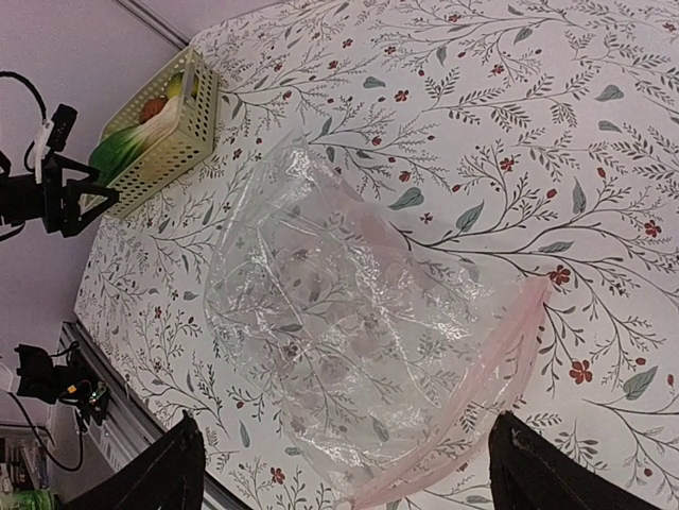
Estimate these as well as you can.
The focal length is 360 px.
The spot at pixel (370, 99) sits 0.380 metres from the camera.
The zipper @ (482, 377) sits 0.252 metres from the camera.
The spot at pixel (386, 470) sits 0.265 metres from the camera.
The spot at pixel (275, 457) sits 0.317 metres from the camera.
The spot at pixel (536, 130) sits 0.280 metres from the camera.
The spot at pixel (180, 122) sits 0.438 metres from the camera.
